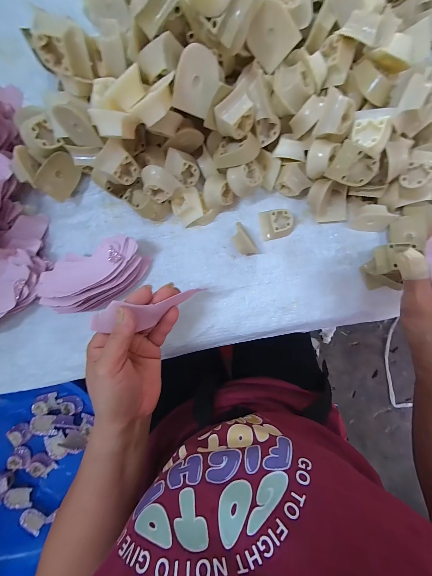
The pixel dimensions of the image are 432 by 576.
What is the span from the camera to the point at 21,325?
319 millimetres

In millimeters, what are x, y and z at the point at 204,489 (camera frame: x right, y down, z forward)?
(-9, 164, 189)

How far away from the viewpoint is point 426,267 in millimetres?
215

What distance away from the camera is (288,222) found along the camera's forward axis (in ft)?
1.052

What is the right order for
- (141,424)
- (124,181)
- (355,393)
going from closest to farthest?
1. (141,424)
2. (124,181)
3. (355,393)

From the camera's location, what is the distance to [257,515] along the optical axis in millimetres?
170

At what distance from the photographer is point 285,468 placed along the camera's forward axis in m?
0.194

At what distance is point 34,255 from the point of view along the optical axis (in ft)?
1.016

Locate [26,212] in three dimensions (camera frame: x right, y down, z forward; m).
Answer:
(-0.258, -0.103, 0.316)

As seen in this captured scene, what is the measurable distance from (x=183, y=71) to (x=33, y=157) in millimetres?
216

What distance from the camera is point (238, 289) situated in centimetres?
33.4

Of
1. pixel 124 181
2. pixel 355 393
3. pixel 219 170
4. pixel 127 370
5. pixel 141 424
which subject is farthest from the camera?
pixel 355 393

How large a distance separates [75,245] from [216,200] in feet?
0.689

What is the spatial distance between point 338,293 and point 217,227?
0.199 metres

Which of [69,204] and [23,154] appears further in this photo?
[69,204]

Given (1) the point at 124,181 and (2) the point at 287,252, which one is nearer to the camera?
(1) the point at 124,181

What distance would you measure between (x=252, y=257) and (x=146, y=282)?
156mm

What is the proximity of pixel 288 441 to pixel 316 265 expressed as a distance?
22.5cm

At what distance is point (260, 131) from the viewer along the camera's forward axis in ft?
0.907

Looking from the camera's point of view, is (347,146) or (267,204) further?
(267,204)

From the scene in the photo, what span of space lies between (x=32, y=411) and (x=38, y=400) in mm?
23

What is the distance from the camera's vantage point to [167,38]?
8.01 inches

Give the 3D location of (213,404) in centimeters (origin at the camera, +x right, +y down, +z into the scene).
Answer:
(-0.3, 17.5, 34.8)
